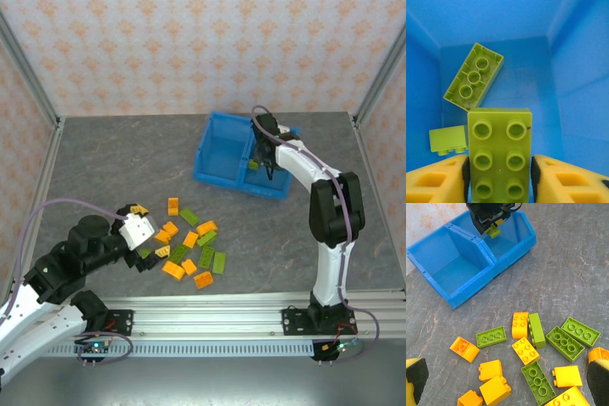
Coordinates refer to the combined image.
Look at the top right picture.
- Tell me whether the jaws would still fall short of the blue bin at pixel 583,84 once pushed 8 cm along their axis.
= no
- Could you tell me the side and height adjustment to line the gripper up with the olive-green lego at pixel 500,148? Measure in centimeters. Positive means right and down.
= (-0.1, -1.5)
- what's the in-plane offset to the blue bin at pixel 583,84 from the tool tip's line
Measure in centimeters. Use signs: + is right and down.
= (+5.9, -3.1)
